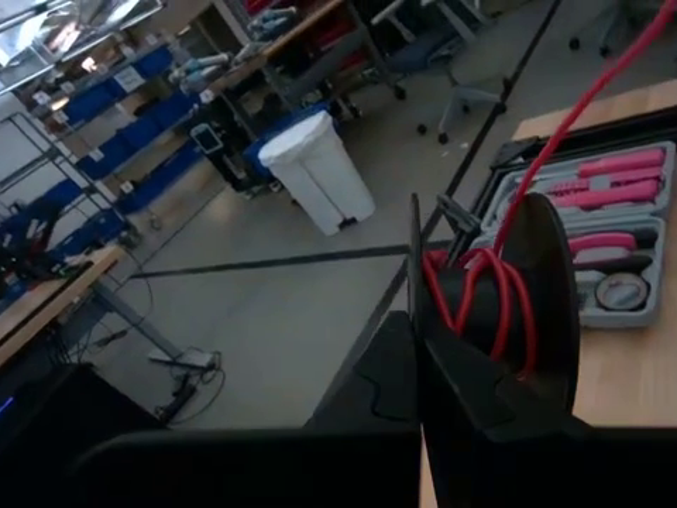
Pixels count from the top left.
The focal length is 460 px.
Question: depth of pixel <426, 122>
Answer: approx. 329.3 cm

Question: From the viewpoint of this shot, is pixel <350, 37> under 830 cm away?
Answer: yes

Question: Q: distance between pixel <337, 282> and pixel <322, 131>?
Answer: approx. 78.7 cm

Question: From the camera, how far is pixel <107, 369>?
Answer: approx. 315.2 cm

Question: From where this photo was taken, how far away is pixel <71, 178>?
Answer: approx. 472.5 cm

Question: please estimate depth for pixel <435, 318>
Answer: approx. 10.0 cm

